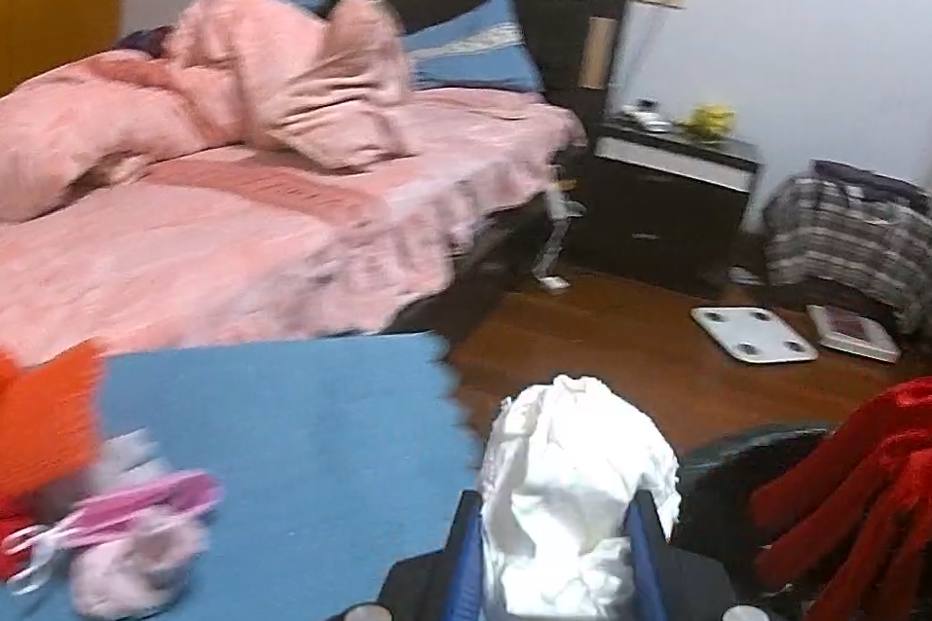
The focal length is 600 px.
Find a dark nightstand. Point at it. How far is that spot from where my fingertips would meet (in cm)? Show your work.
Where the fingertips would meet: pixel (555, 523), depth ≈ 13.1 cm
Dark nightstand: pixel (662, 200), depth ≈ 172.8 cm
Forward = object depth - fingertip depth = 172.8 - 13.1 = 159.7 cm
Right of the fingertips ≈ 31.8 cm
Down from the fingertips ≈ -53.4 cm
Straight-line distance = sqrt(forward^2 + right^2 + down^2) = sqrt(159.7^2 + 31.8^2 + (-53.4)^2) = 171.4 cm
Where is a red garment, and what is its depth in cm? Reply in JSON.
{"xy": [879, 476], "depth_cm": 18.5}
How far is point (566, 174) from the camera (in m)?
1.775
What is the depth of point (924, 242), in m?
1.667
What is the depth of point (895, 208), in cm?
164.8
